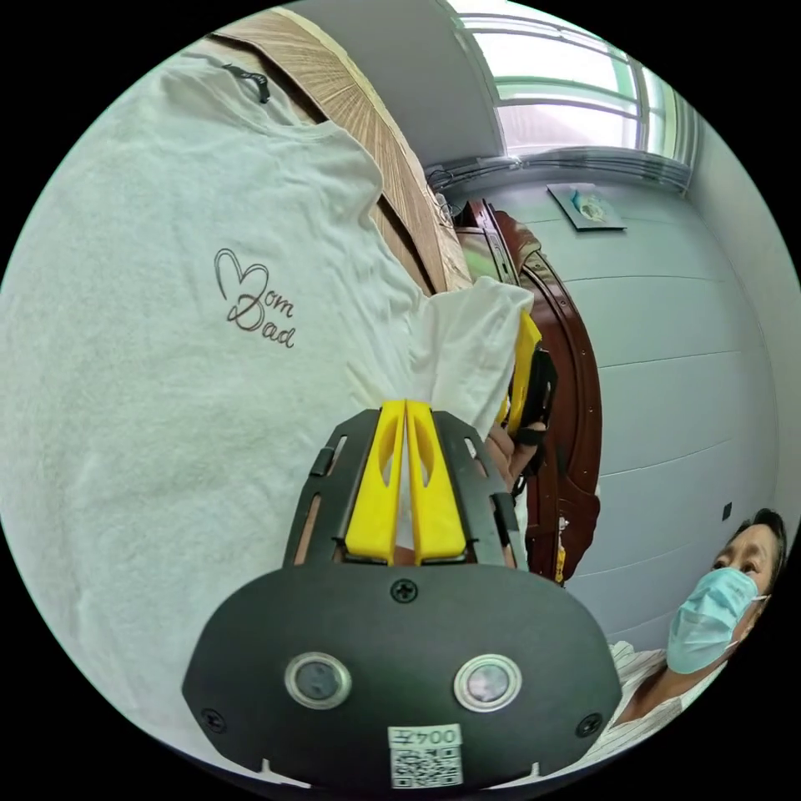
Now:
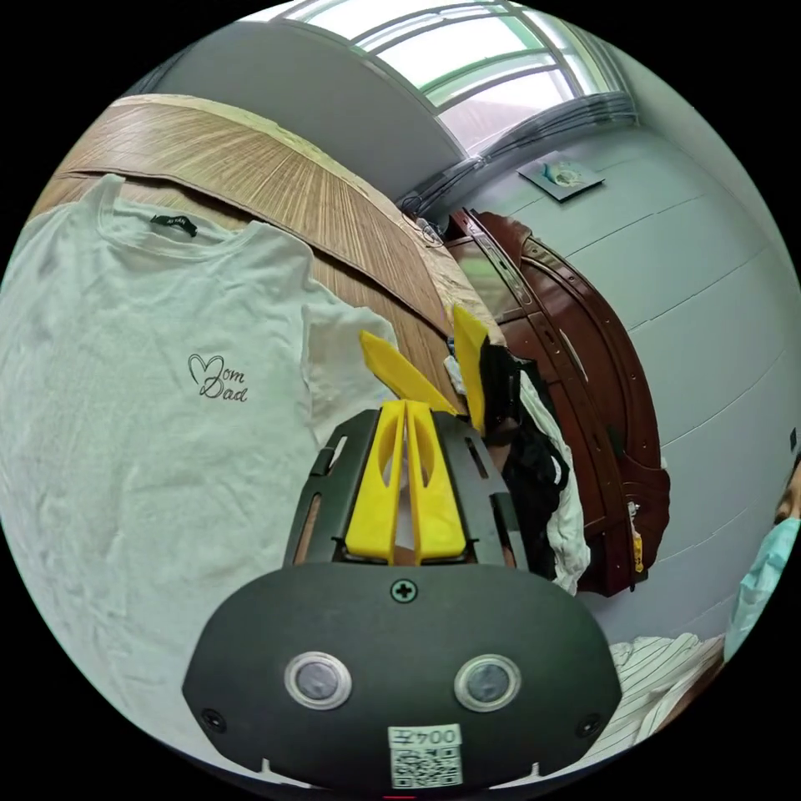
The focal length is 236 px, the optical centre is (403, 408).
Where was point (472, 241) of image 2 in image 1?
[482, 235]
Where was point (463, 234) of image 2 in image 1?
[475, 225]
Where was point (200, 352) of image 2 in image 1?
[238, 250]
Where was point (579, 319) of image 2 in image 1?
[557, 341]
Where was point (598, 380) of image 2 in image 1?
[559, 401]
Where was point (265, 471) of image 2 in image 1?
[311, 458]
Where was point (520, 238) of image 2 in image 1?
[526, 246]
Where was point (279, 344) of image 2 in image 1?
[334, 279]
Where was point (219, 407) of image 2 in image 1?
[255, 349]
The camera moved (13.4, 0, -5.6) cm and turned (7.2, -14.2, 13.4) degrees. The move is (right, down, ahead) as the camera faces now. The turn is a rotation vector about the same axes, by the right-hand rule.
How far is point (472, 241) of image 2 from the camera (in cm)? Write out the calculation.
In image 1: (482, 235)
Lens distortion: too large to triangulate
Estimated depth ≈ 168.7 cm
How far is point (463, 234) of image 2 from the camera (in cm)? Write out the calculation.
In image 1: (475, 225)
Lens distortion: too large to triangulate
Estimated depth ≈ 177.9 cm
